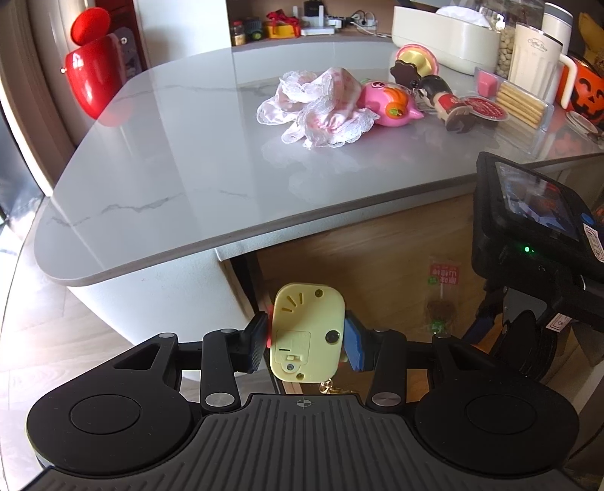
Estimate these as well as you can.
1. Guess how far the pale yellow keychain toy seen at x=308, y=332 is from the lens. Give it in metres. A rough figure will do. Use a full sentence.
The distance from the camera to the pale yellow keychain toy seen at x=308, y=332 is 0.13 m.
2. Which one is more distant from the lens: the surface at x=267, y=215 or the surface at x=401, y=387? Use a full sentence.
Between the surface at x=267, y=215 and the surface at x=401, y=387, the greater distance from the camera belongs to the surface at x=267, y=215.
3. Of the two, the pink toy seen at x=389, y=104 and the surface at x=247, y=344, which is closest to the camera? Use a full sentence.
Out of the pink toy seen at x=389, y=104 and the surface at x=247, y=344, closest to the camera is the surface at x=247, y=344.
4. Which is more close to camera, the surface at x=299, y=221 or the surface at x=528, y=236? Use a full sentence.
Comparing the surface at x=299, y=221 and the surface at x=528, y=236, the smaller distance from the camera belongs to the surface at x=528, y=236.
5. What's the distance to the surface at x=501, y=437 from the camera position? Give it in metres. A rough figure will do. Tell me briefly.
The camera depth at the surface at x=501, y=437 is 0.04 m.
